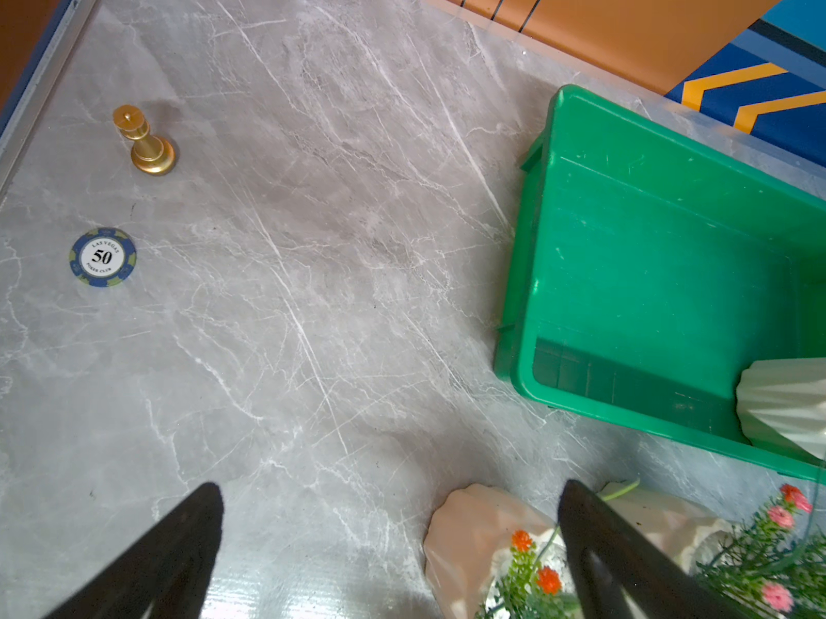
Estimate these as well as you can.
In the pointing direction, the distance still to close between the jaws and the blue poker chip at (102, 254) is 17.3cm.
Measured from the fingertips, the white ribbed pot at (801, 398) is 40.7cm away.
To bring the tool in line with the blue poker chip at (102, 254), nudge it left.
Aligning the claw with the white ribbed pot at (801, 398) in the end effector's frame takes 35.2cm right and 11.5cm down.
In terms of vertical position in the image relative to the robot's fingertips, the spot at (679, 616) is further down.
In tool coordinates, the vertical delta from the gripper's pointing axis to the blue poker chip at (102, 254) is 0.6cm up.
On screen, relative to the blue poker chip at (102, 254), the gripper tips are lower.
